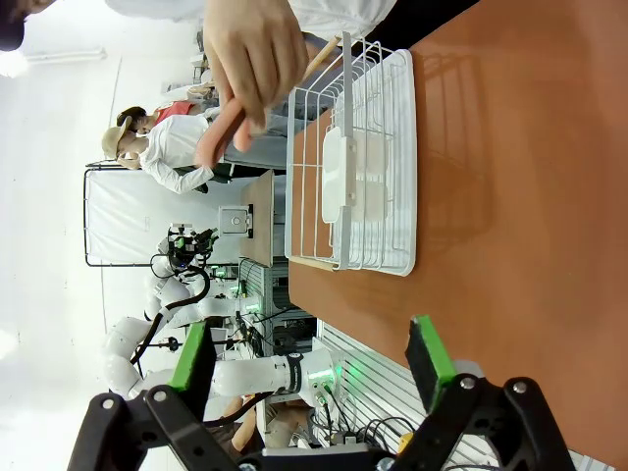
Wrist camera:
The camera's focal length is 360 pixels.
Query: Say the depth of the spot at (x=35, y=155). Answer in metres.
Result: Somewhere near 3.34 m.
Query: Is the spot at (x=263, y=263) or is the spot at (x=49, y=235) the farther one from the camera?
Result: That's the spot at (x=49, y=235).
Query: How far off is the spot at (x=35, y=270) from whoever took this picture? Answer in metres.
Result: 3.32 m from the camera.
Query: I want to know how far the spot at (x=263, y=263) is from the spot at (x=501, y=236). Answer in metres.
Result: roughly 1.94 m
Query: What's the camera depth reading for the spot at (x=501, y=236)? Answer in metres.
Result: I'd estimate 0.42 m.
